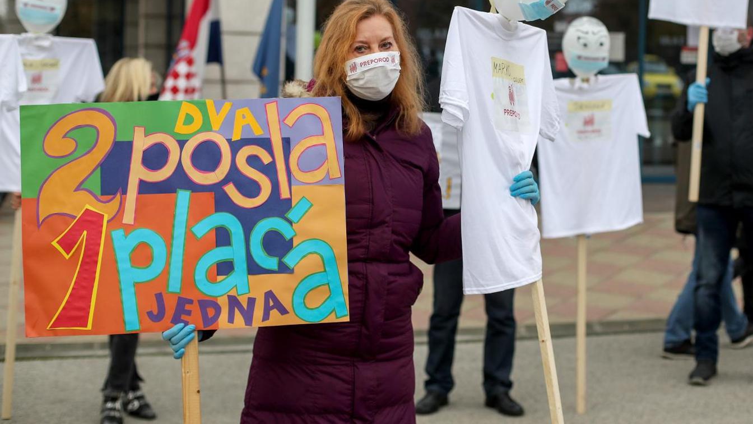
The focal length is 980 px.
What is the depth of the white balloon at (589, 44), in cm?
569.5
